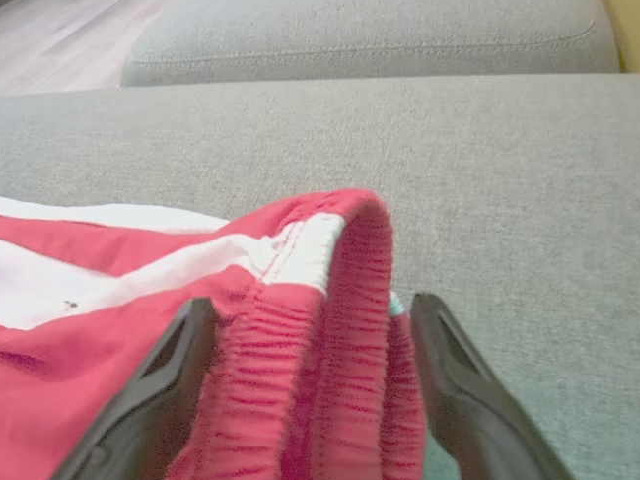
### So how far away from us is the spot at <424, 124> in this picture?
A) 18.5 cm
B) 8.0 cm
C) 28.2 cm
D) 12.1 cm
C

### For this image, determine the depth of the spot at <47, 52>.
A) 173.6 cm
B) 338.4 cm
A

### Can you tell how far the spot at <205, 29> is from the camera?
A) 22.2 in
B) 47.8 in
A

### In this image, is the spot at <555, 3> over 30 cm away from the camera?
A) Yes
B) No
A

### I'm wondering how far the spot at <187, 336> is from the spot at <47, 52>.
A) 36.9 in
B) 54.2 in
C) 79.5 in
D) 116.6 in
C

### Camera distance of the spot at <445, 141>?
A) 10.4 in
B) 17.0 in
A

